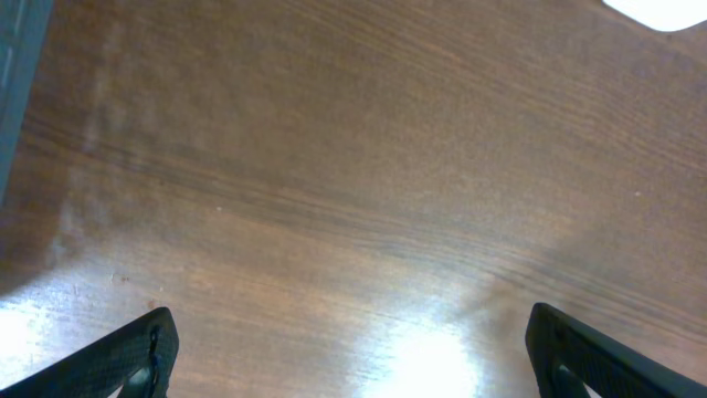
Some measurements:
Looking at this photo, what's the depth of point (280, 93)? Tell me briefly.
Approximately 12.1 inches.
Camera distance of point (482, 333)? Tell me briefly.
Point (482, 333) sits about 14.7 inches away.
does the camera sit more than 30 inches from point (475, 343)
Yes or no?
no
